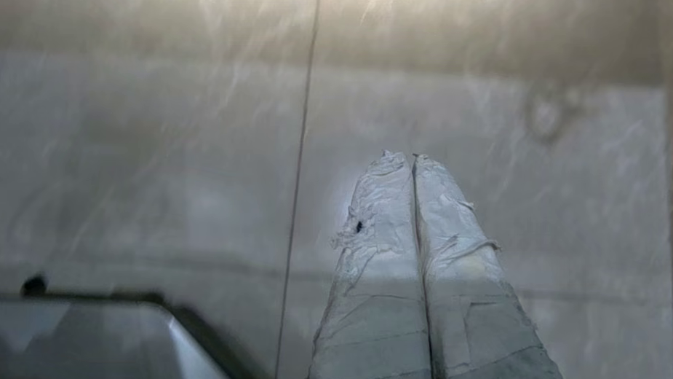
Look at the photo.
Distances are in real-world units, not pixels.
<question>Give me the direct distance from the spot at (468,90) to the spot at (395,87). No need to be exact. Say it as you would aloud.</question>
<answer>One hundred nineteen millimetres</answer>
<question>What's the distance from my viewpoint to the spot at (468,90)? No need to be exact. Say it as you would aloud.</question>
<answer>Seven hundred fifty-two millimetres</answer>
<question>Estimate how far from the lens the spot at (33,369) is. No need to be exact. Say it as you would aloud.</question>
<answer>Four hundred seventy-one millimetres</answer>
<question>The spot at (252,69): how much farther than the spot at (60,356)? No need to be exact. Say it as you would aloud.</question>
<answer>Three hundred twenty millimetres</answer>
